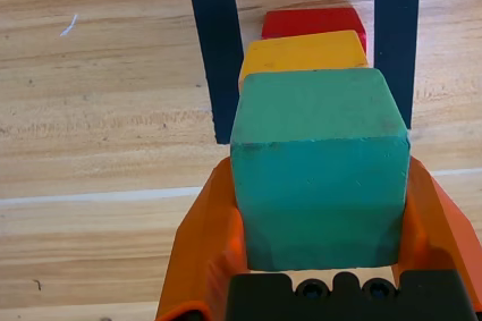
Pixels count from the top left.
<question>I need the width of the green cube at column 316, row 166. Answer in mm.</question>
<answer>I'd put it at 42 millimetres.</answer>
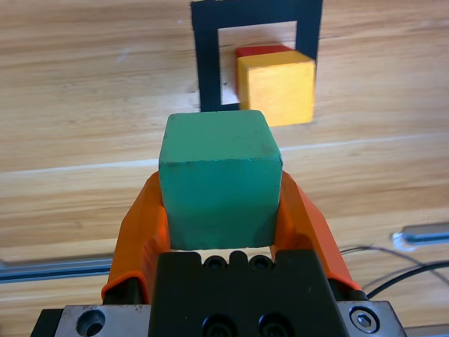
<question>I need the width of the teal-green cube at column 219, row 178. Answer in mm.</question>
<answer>I'd put it at 42 millimetres.</answer>
